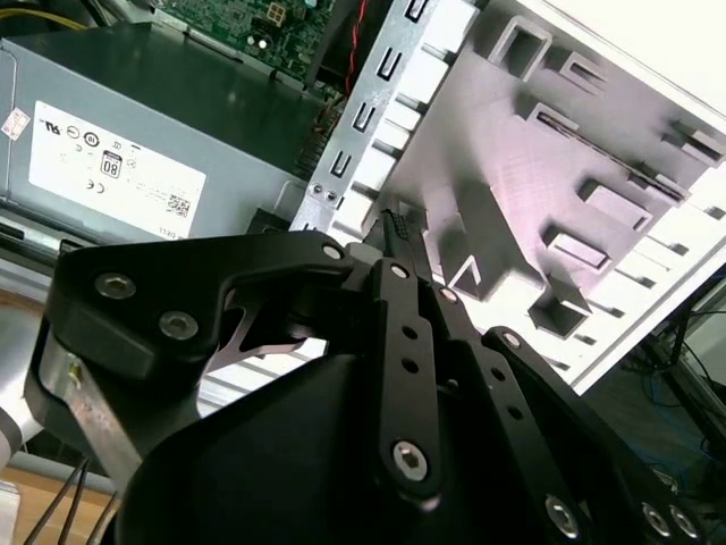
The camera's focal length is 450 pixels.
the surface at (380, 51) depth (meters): 0.165
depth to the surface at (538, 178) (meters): 0.359
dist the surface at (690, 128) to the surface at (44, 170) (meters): 0.406
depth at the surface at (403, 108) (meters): 0.342
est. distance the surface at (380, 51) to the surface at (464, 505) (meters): 0.152
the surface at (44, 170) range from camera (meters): 0.210
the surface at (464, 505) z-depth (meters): 0.069
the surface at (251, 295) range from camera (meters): 0.097
